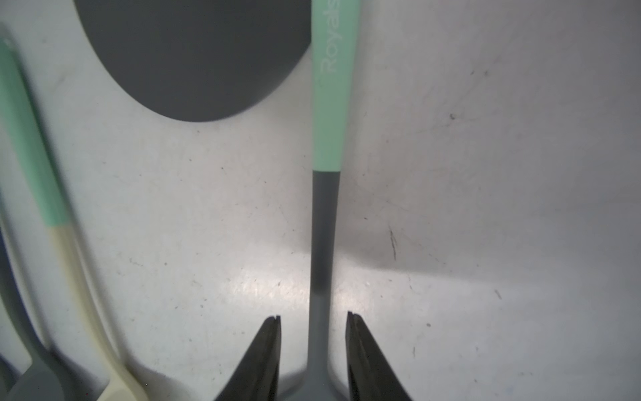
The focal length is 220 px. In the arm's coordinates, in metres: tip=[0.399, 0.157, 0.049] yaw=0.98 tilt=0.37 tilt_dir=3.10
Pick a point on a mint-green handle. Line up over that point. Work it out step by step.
Mint-green handle: pixel (335, 14)
Going straight down, the gripper lands at: (322, 294)
Error right in the image ≈ 0.006 m
Error up in the image ≈ 0.116 m
Image right, in the arm's axes = (cos(yaw), sin(yaw)) = (cos(0.98), sin(0.98)) = (0.557, 0.830)
Image up, in the arm's axes = (-sin(yaw), cos(yaw)) = (-0.830, 0.557)
Move = error right · image right + error up · image up = 0.006 · (0.557, 0.830) + 0.116 · (-0.830, 0.557) = (-0.093, 0.070) m
New position = tip + move = (0.399, 0.157) + (-0.093, 0.070) = (0.306, 0.227) m
Distance to move = √((-0.093)² + 0.070²) = 0.116 m
Lined up before the move (within 0.02 m)? 0.116 ≥ 0.02, so no
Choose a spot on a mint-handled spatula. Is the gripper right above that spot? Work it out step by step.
Mint-handled spatula: pixel (45, 185)
Going straight down, the gripper lands at: (322, 294)
Error right in the image ≈ -0.180 m
Error up in the image ≈ 0.051 m
Image right, in the arm's axes = (cos(yaw), sin(yaw)) = (cos(0.98), sin(0.98)) = (0.557, 0.830)
Image up, in the arm's axes = (-sin(yaw), cos(yaw)) = (-0.830, 0.557)
Move = error right · image right + error up · image up = -0.180 · (0.557, 0.830) + 0.051 · (-0.830, 0.557) = (-0.143, -0.121) m
New position = tip + move = (0.399, 0.157) + (-0.143, -0.121) = (0.256, 0.036) m
Distance to move = √((-0.143)² + (-0.121)²) = 0.187 m
Lined up (within 0.02 m)? 0.187 ≥ 0.02, so no
